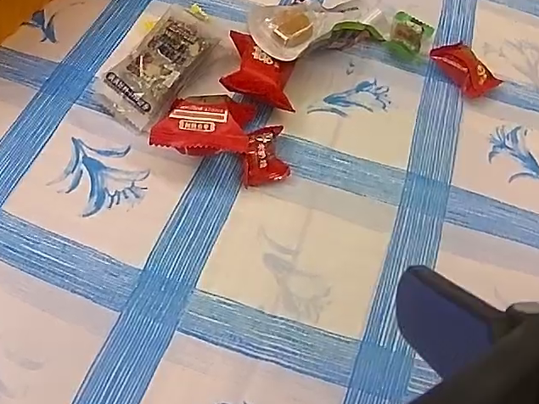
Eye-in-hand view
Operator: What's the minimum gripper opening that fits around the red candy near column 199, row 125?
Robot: 3.2 centimeters.
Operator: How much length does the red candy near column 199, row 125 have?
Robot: 4.6 centimeters.
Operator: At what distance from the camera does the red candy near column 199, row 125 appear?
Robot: 33.4 centimeters.
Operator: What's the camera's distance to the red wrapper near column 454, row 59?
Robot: 39.6 centimeters.
